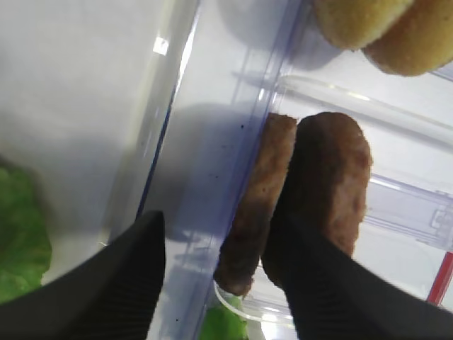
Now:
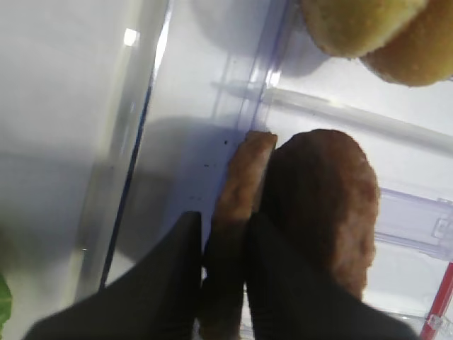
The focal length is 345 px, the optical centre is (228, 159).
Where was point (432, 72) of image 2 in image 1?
[423, 62]
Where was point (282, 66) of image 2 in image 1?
[295, 60]
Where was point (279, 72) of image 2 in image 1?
[292, 65]
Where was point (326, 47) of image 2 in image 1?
[333, 39]
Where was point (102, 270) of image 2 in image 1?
hidden
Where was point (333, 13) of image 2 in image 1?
[339, 9]
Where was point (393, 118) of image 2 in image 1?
[396, 113]
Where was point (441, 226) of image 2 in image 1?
[438, 217]
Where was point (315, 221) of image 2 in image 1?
[316, 185]
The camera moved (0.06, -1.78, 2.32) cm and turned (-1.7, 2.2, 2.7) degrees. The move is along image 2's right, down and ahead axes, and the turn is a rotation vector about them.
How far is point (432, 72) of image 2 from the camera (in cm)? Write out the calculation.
In image 1: (423, 62)
Lens distortion: small
Corrected for the turn = (423, 62) rotated by (1.7, -2.2, -2.7) degrees = (403, 44)
Disparity in x = 403 - 432 = -29 px
Pixels from centre = 403 - 228 = 175 px
Depth = (focal length · move right - pixels from centre · move ahead) / disparity = (345 · 0.06 - 175 · 2.32) / (-29) = (20.7 - 406) / (-29) = -385.3 / (-29) = 13.3 cm
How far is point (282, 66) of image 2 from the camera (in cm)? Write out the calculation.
In image 1: (295, 60)
Lens distortion: small
Corrected for the turn = (295, 60) rotated by (1.7, -2.2, -2.7) degrees = (277, 47)
Disparity in y = 47 - 66 = -19 px
Pixels from centre = 47 - 159 = -112 px
Depth = (focal length · move down - pixels from centre · move ahead) / disparity = (345 · (-1.78) - (-112) · 2.32) / (-19) = (-614.1 - (-259.84)) / (-19) = -354.26 / (-19) = 18.6 cm
